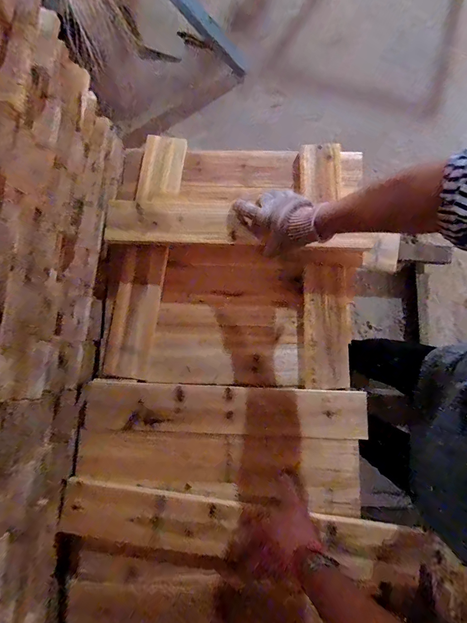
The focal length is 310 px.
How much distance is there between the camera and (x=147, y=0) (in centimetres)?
130.1

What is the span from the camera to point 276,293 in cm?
63.2

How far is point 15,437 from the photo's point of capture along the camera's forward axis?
428 mm

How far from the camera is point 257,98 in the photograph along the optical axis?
145.8 centimetres

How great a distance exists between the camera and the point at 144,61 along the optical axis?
3.912 ft

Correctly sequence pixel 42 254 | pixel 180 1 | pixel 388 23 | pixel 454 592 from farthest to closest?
1. pixel 388 23
2. pixel 180 1
3. pixel 454 592
4. pixel 42 254

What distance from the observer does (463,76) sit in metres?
1.591

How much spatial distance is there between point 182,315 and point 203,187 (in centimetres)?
28.5

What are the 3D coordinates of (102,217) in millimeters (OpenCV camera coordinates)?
(-245, -175, 573)

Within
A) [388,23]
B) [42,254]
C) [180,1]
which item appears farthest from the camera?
[388,23]

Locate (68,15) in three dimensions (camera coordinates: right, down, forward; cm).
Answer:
(-55.9, -100.1, 103.9)

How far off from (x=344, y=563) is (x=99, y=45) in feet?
5.412

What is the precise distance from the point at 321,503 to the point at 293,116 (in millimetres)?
1712

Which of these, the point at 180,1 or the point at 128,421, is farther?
the point at 180,1

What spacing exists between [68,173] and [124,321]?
0.278 metres

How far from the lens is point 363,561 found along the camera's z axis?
0.515 metres

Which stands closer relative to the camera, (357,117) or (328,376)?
(328,376)

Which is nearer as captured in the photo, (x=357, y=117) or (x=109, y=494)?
(x=109, y=494)

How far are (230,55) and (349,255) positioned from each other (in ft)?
3.869

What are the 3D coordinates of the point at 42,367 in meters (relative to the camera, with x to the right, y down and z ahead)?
(-0.290, 0.084, 0.466)

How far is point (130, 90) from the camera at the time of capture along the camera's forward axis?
1.223 m

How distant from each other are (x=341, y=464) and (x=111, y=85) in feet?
4.820

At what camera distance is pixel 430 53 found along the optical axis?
1577 millimetres
